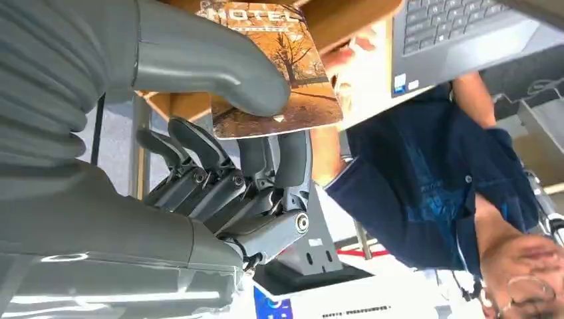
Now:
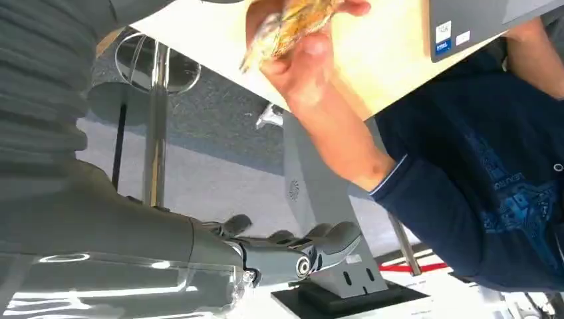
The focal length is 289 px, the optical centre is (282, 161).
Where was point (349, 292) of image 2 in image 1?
[310, 270]
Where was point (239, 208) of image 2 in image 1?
hidden
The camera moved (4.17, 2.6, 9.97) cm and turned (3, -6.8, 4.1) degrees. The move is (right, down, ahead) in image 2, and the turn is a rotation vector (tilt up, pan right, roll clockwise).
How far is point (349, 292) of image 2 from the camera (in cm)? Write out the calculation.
Same point in image 1: (310, 270)
Lens distortion: small
With the camera's turn undone = (310, 270) rotated by (-3, 6.8, -4.1) degrees = (355, 286)
Disparity in x = 355 - 349 = 6 px, too small to triangulate
Depth by eye ≈ 89.7 cm
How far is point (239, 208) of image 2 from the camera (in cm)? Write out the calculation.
Same point in image 1: hidden, so can't triangulate
Depth by eye ≈ 227.1 cm
